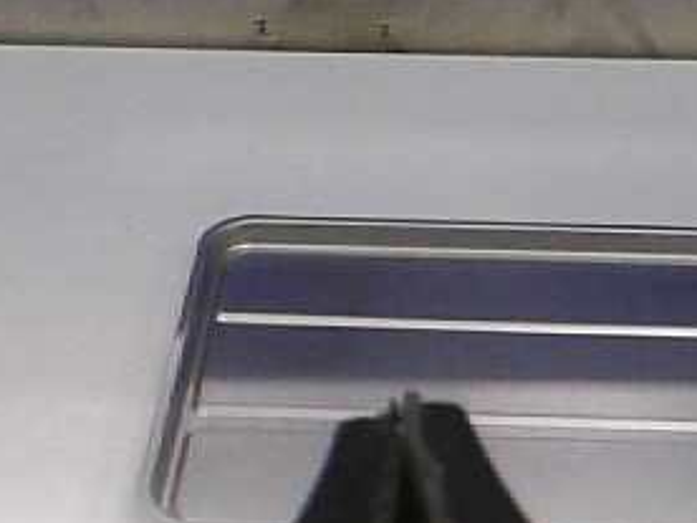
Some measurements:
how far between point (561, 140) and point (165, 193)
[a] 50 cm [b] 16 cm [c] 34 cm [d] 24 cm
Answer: b
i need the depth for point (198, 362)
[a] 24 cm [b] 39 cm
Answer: b
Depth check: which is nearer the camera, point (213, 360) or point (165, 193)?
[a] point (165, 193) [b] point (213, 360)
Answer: b
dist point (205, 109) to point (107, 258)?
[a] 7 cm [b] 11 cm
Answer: b
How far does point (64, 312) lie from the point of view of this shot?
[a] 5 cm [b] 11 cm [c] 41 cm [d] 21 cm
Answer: c
